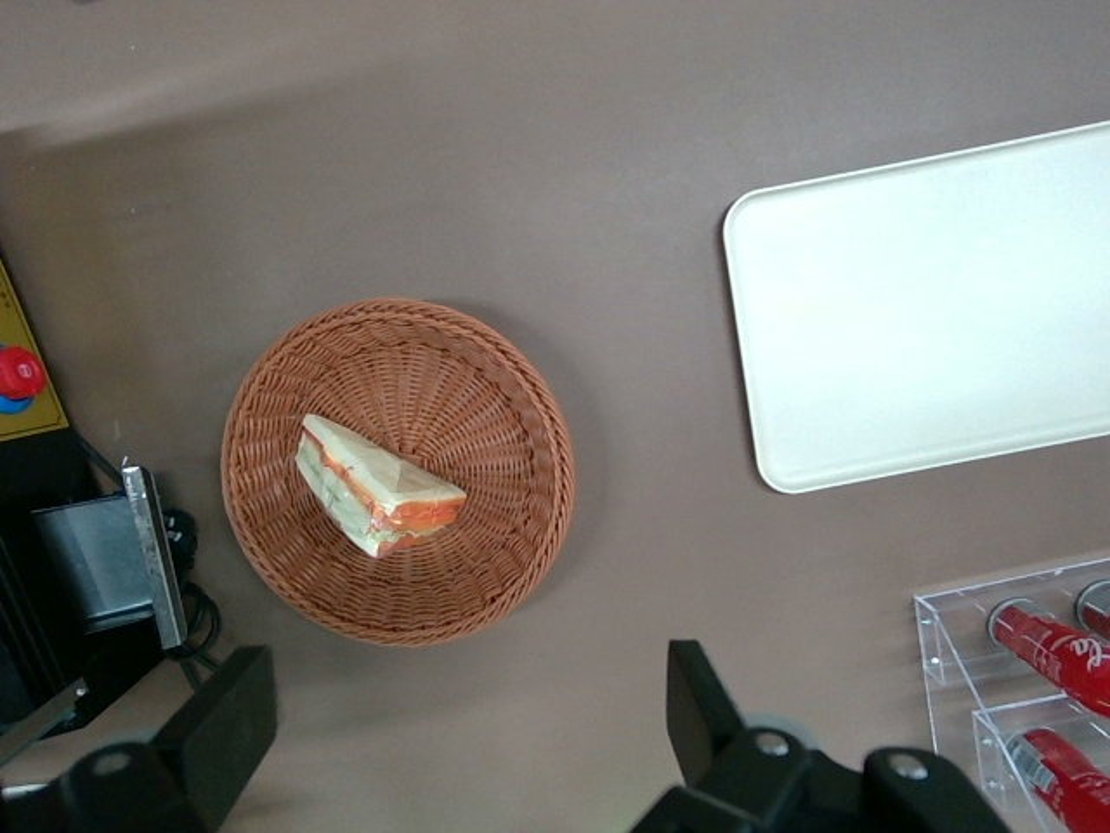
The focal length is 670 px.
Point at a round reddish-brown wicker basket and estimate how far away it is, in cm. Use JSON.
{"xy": [413, 373], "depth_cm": 57.7}
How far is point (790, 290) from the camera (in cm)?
57.9
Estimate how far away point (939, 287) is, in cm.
57.9
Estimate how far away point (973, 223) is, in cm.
57.0
